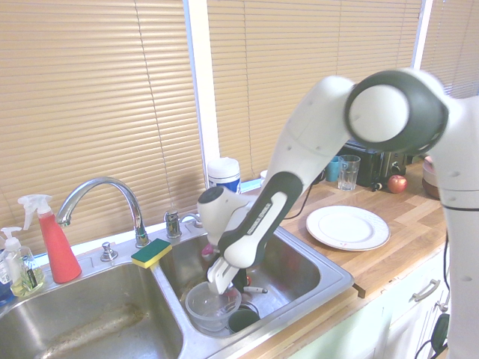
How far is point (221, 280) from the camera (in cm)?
73.1
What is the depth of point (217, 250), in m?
0.741
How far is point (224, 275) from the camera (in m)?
0.745
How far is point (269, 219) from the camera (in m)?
0.544
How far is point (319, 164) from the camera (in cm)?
51.0
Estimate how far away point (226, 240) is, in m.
0.598
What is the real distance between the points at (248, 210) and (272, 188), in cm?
15.0
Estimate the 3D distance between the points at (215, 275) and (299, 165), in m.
0.371
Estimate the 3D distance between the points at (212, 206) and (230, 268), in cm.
19.8
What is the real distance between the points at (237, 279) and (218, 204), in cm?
27.5
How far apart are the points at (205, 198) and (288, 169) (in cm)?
24.2
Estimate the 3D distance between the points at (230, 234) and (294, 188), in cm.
17.0
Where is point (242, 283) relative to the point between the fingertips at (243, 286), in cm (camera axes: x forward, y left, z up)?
-2.8, 0.3, 2.1
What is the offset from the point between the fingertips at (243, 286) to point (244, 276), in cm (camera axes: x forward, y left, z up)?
-2.5, -0.2, 3.9
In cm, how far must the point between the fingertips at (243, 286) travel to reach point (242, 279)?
4.8
